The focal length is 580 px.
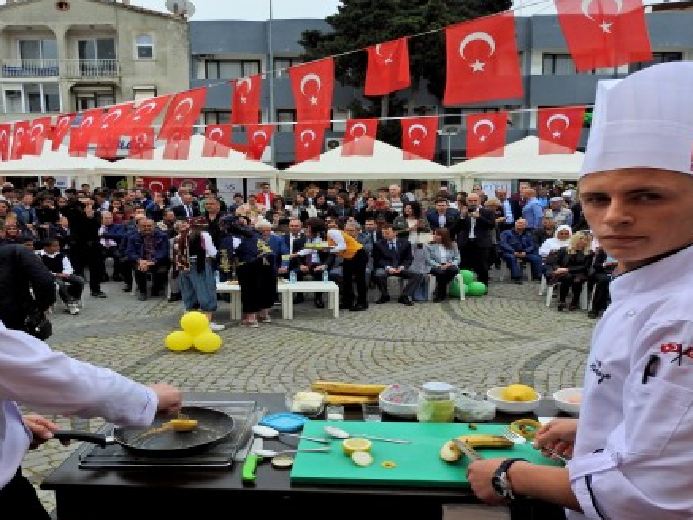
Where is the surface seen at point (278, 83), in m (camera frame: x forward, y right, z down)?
(30.68, -3.67, -9.45)

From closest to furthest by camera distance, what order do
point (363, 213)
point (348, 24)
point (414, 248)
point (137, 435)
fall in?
1. point (137, 435)
2. point (414, 248)
3. point (363, 213)
4. point (348, 24)

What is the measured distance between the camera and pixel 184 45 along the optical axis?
3135 cm

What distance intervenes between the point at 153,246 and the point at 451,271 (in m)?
5.94

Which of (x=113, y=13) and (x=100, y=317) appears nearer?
(x=100, y=317)

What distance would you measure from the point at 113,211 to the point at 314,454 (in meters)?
13.3

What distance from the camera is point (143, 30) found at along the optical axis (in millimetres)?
31472

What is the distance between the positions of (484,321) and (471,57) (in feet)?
13.8

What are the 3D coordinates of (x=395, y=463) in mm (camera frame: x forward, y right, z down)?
(2058, 172, 723)

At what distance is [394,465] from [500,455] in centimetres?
41

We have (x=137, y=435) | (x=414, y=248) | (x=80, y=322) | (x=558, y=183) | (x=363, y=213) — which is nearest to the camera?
(x=137, y=435)

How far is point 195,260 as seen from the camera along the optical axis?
9242mm

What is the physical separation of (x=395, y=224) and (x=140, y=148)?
6765 millimetres

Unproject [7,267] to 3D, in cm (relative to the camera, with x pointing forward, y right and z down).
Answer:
(580, -353, 7)

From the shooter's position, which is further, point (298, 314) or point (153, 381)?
point (298, 314)

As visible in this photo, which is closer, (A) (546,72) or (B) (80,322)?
(B) (80,322)

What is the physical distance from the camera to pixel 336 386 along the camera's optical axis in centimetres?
288

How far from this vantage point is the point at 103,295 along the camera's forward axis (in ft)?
37.7

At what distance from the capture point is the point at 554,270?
36.1ft

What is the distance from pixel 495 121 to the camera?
44.8 ft

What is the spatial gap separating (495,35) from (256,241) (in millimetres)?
4773

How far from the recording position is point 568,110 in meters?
12.8

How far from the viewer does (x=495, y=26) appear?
806cm
